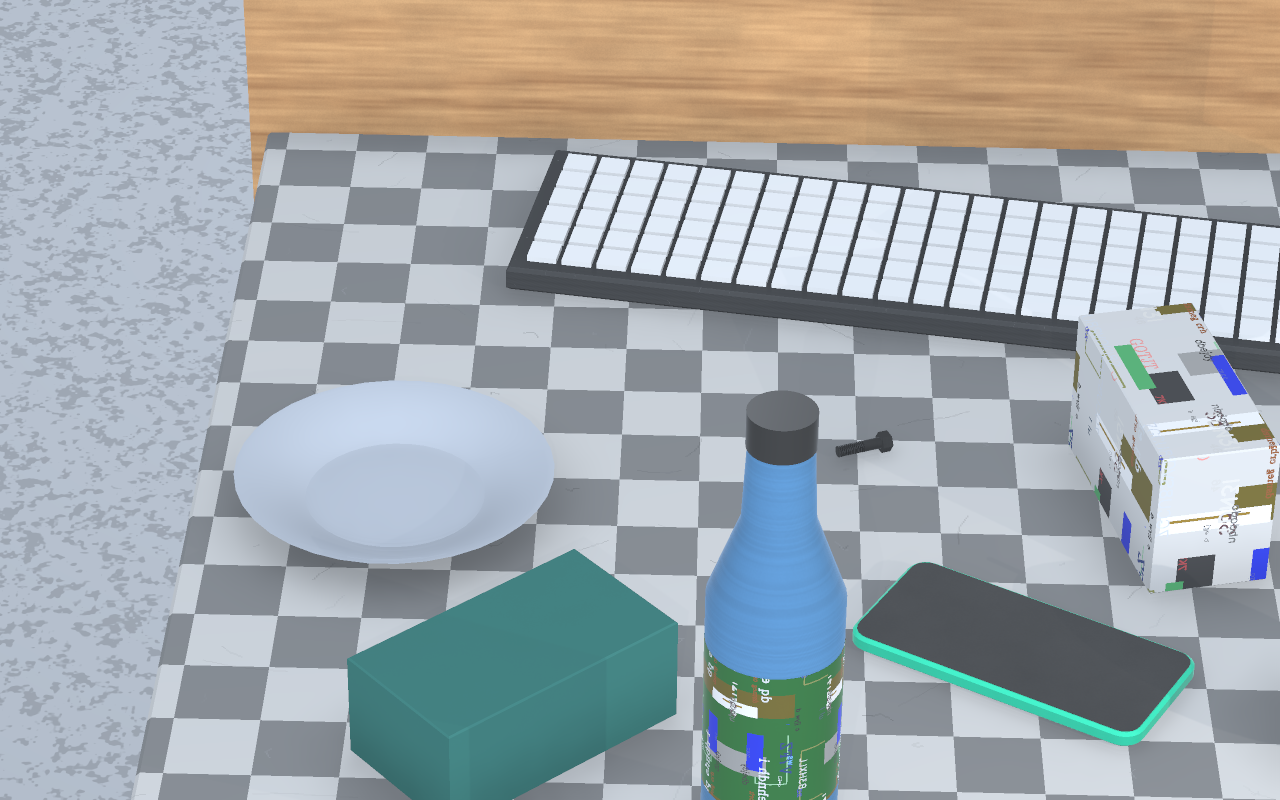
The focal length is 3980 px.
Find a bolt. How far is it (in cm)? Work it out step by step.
Pixel: (867, 445)
Edge pixels: (835, 451), (892, 440)
Apparent span = √((892 − 835)² + (451 − 440)²) = 58 px
Real span ≈ 3.0 cm
Distance = focal length × real span / apparent span = 3980 × 3.0 / 58 = 205.9 cm
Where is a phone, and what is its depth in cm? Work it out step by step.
Pixel: (1024, 653)
Edge pixels: (878, 601), (1169, 705)
Apparent span = √((1169 − 878)² + (705 − 601)²) = 309 px
Real span ≈ 15.1 cm
Distance = focal length × real span / apparent span = 3980 × 15.1 / 309 = 194.5 cm
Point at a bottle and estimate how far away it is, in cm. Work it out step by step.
Pixel: (775, 624)
Edge pixels: (705, 593), (846, 597)
Apparent span = √((846 − 705)² + (597 − 593)²) = 141 px
Real span ≈ 5.9 cm
Distance = focal length × real span / apparent span = 3980 × 5.9 / 141 = 166.5 cm
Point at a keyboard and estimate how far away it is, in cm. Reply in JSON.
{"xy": [889, 255], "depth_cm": 213.7}
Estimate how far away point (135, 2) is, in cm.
388.9
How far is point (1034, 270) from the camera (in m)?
2.126
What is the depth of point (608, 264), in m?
2.127
